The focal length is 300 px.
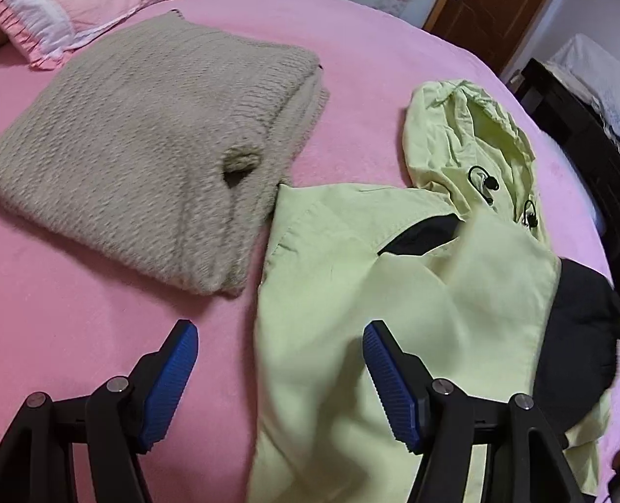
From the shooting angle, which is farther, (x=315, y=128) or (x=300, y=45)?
(x=300, y=45)

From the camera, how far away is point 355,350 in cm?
13.7

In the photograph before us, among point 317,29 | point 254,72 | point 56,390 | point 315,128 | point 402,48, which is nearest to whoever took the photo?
point 56,390

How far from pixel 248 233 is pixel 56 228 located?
0.13 metres

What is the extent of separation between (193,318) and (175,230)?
0.05 metres

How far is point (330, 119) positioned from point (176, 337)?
302 mm

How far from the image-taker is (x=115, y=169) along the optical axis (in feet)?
0.53

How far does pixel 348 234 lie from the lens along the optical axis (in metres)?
0.20

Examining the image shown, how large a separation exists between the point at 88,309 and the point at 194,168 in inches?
4.32

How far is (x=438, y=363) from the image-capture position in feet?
0.45

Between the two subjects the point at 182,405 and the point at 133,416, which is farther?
the point at 182,405

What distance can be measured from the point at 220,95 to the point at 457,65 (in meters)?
0.93

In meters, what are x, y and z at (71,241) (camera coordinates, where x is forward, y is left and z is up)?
(0.162, 0.164, 0.007)

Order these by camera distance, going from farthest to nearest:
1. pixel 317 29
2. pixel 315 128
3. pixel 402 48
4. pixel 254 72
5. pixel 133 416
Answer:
pixel 402 48 > pixel 317 29 > pixel 315 128 > pixel 254 72 > pixel 133 416

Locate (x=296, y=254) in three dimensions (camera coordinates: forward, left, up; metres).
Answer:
(0.173, 0.008, -0.002)

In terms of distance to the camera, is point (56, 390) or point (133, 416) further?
point (56, 390)

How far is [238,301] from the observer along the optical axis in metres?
0.18

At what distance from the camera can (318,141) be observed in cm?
29.7

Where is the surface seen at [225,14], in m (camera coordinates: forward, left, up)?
(0.478, 0.164, 0.507)

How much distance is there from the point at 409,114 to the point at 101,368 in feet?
1.29

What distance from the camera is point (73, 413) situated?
0.182ft

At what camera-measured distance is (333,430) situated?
0.400ft

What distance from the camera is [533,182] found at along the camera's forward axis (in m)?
0.32
